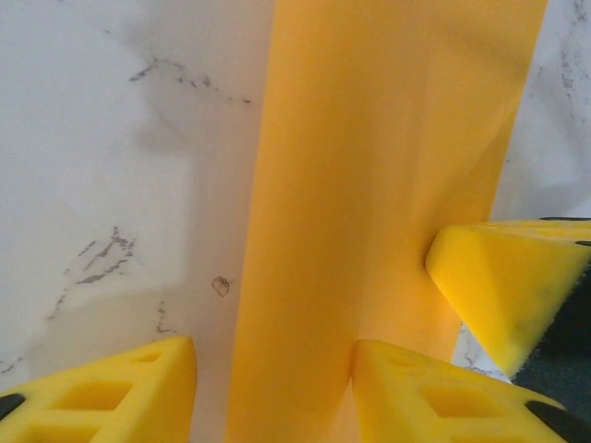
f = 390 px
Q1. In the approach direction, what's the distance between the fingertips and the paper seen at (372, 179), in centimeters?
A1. 2.4 centimeters.

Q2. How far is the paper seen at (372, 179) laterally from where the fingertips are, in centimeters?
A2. 2.4 centimeters to the right.

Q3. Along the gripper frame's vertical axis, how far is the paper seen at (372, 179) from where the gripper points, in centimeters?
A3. 3.7 centimeters up.

